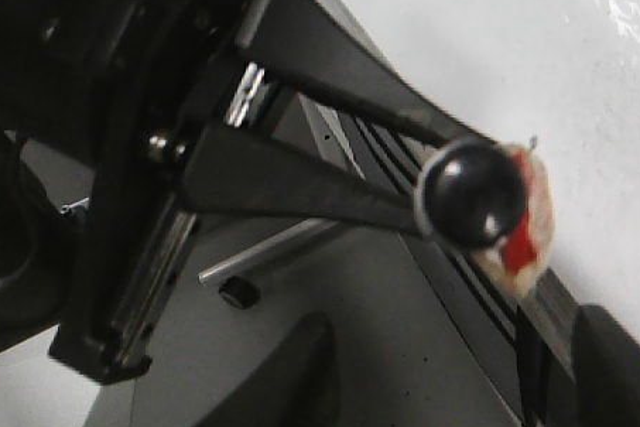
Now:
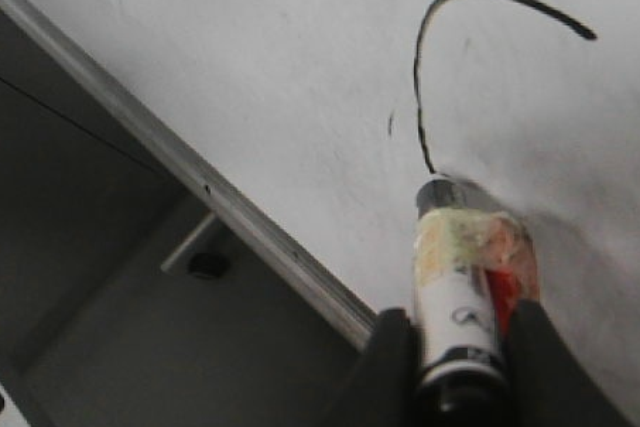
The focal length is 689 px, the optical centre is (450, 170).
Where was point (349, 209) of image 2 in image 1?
[589, 184]
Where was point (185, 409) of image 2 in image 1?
[164, 424]
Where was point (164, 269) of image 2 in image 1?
[201, 278]
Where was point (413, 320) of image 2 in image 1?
on the gripper
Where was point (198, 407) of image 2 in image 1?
out of view
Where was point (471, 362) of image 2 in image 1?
on the gripper
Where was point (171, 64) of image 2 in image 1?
[437, 23]
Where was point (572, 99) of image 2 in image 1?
out of view
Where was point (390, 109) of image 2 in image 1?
out of view
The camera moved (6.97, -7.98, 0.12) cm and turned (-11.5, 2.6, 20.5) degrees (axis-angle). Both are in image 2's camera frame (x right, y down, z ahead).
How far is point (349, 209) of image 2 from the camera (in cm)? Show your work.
In image 1: (589, 184)
Lens distortion: small
Without the rotation = (589, 184) rotated by (11.5, -2.6, -20.5) degrees = (531, 2)
Disparity in y = 2 - 209 = -207 px
Pixels from centre = 2 - 170 = -168 px
Depth = (focal length × move down - pixels from centre × move ahead) / disparity = (689 × (-7.98) - (-168) × 0.12) / (-207) = (-5498.22 - (-20.16)) / (-207) = -5478.06 / (-207) = 26.5 cm
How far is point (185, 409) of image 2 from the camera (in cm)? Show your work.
In image 1: (164, 424)
Lens distortion: small
Without the rotation = (164, 424) rotated by (11.5, -2.6, -20.5) degrees = (226, 365)
Disparity in y = 365 - 409 = -44 px
Pixels from centre = 365 - 170 = 195 px
Depth = (focal length × move down - pixels from centre × move ahead) / disparity = (689 × (-7.98) - 195 × 0.12) / (-44) = (-5498.22 - 23.4) / (-44) = -5521.62 / (-44) = 125.5 cm
